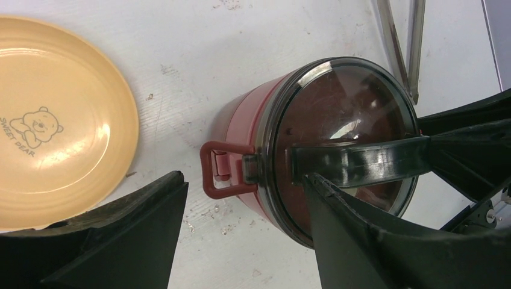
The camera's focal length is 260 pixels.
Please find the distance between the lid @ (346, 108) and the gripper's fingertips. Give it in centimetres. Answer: about 9cm
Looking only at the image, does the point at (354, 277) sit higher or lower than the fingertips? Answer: lower
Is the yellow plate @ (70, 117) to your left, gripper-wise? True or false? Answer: true
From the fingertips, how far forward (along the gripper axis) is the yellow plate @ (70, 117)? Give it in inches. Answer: about 4in
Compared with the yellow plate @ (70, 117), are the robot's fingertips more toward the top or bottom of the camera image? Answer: bottom
